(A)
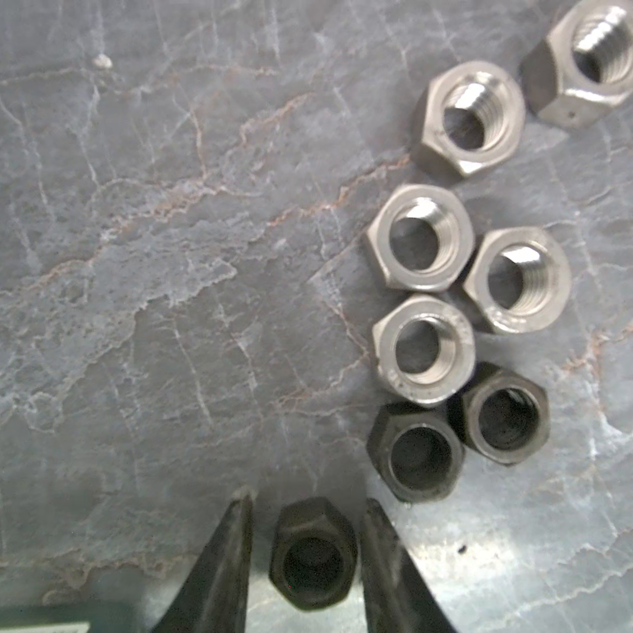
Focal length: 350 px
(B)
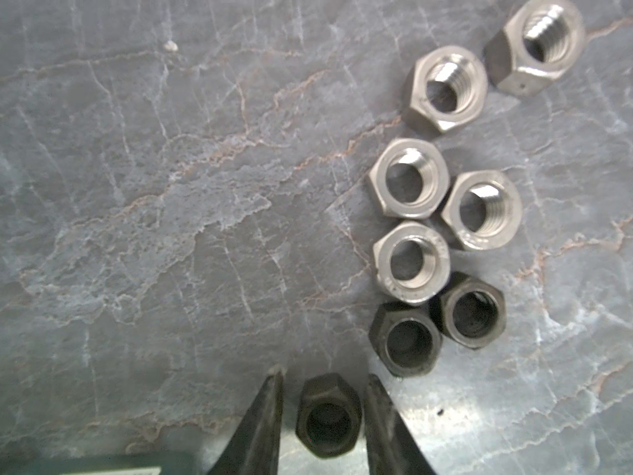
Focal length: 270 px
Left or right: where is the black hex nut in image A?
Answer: right
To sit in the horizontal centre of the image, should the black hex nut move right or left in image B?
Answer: left
